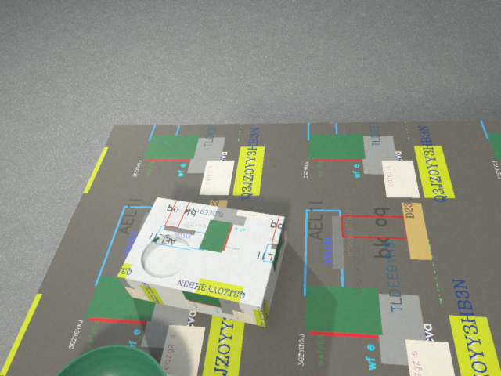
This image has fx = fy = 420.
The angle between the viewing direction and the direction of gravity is 40°.
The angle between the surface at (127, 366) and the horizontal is 46°.
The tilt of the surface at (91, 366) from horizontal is 59°.
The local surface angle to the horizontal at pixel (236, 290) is 0°.
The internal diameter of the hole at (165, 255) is 0.041 m.
